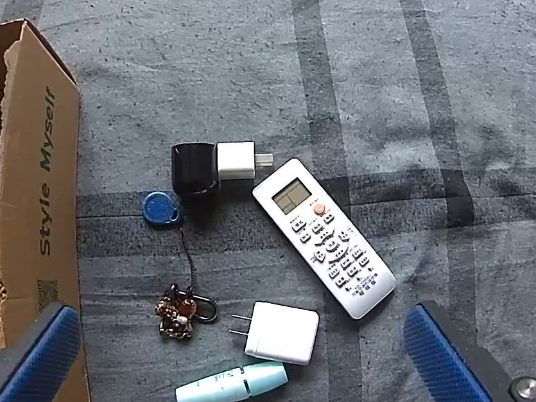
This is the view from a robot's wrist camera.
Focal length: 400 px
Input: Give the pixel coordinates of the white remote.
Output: (324,240)
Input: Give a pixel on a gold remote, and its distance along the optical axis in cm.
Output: I don't see a gold remote.
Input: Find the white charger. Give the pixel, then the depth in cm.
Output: (282,333), 28.6 cm
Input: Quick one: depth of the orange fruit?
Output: The camera can't see the orange fruit from here.
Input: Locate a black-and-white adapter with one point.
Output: (218,166)
